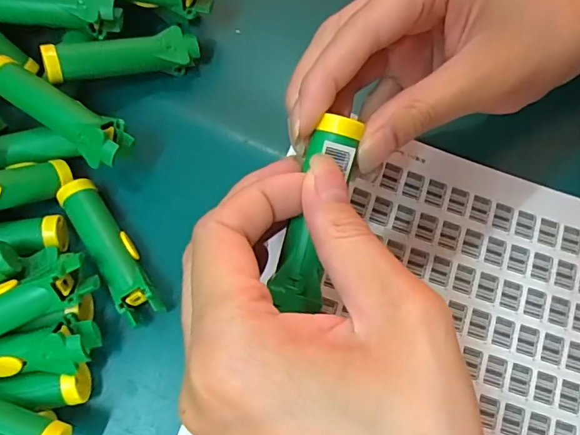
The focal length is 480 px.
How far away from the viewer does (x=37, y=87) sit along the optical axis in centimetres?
23.9

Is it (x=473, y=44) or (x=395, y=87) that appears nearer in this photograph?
(x=473, y=44)

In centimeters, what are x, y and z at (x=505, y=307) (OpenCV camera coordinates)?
(11.3, 4.7, 25.2)

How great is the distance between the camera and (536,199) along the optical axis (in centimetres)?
26.8

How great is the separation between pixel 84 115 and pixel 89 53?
3.9cm

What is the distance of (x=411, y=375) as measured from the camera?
4.71 inches

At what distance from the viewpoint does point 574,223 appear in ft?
0.871

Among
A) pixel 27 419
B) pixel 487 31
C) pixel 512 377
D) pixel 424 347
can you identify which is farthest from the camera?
pixel 512 377

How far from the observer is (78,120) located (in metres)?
0.232

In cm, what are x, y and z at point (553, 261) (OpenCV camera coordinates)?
(14.1, 2.4, 25.9)

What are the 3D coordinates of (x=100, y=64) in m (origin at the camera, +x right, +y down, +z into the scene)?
(-0.101, -0.081, 0.256)

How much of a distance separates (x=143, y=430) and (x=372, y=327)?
0.521 ft

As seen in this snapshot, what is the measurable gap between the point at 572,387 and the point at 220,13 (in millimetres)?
288

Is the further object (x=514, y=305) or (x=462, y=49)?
(x=514, y=305)

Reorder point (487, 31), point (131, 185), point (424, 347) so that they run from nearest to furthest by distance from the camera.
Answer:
point (424, 347) < point (487, 31) < point (131, 185)

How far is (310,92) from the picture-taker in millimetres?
174

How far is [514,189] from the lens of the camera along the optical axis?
0.268 meters

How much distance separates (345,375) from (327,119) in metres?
0.094

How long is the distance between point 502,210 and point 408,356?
171 millimetres

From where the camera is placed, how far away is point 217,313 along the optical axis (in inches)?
4.91

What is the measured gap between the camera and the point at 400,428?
115 mm

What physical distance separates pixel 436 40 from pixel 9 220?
0.730 ft
